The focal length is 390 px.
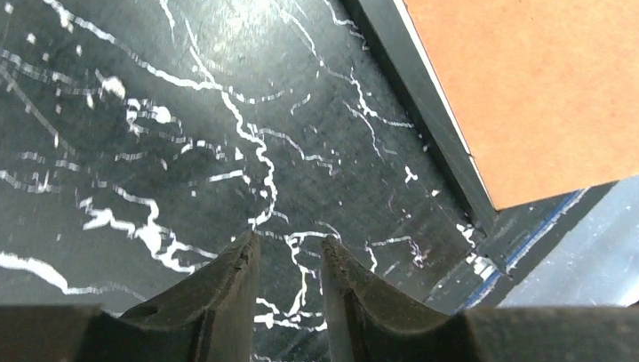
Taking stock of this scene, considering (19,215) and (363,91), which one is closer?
(19,215)

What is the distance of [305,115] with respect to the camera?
0.200 m

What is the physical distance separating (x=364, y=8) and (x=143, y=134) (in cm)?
11.4

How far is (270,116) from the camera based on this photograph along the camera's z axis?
19.0 centimetres

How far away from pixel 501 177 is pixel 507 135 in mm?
40

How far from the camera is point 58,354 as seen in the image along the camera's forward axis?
0.029 meters

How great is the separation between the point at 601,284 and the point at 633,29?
52.7 centimetres

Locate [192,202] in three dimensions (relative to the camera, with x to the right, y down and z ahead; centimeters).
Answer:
(-6.4, 1.1, 19.0)

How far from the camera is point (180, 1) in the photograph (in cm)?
14.8

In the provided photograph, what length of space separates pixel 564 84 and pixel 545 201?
185 mm

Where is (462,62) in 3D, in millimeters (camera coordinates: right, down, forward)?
(77, -64, 215)

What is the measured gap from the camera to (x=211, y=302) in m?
0.077

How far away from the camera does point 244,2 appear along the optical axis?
0.160 metres

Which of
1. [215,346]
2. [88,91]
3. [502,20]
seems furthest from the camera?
[502,20]

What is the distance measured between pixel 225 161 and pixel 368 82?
0.087 meters

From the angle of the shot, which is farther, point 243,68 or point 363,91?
point 363,91

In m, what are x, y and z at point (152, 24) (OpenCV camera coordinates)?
(-0.065, -0.061, 0.147)

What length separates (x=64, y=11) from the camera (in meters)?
0.131

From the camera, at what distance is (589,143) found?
25.6 centimetres

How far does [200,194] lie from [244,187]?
24 mm

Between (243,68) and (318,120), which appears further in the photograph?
(318,120)

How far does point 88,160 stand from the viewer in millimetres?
156

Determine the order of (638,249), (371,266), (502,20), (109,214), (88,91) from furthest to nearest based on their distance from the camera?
(638,249) > (371,266) > (502,20) > (109,214) > (88,91)
